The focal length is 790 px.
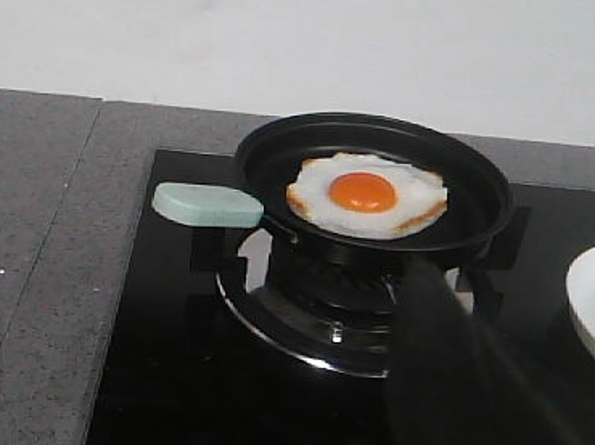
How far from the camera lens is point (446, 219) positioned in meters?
0.491

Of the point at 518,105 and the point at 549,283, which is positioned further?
the point at 518,105

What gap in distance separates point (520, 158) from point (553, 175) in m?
0.036

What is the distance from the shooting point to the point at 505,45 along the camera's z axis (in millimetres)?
731

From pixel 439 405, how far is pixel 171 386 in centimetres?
34.3

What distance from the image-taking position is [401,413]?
11.5cm

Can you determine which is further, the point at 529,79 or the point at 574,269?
the point at 529,79

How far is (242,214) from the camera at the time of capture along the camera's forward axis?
1.290 feet

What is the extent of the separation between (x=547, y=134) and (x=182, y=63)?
355mm

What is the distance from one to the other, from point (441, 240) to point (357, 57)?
1.013 ft

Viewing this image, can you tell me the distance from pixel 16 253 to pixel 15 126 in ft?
0.643

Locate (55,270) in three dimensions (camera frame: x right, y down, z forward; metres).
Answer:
(-0.158, 0.032, 0.508)

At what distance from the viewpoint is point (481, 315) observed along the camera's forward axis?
51.4cm

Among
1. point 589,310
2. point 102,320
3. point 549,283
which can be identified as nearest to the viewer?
point 102,320

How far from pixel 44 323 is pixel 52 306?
0.016 metres

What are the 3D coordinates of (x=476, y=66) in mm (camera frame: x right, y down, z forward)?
(164, -144, 742)

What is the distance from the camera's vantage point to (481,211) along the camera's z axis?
48.7 cm

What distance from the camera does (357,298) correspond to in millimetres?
472

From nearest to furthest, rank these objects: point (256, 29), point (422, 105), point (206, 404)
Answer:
point (206, 404)
point (256, 29)
point (422, 105)

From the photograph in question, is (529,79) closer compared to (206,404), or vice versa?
(206,404)

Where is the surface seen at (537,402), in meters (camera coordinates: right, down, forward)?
(0.025, 0.018, 0.087)

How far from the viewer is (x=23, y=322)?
462mm

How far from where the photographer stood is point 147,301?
489 mm
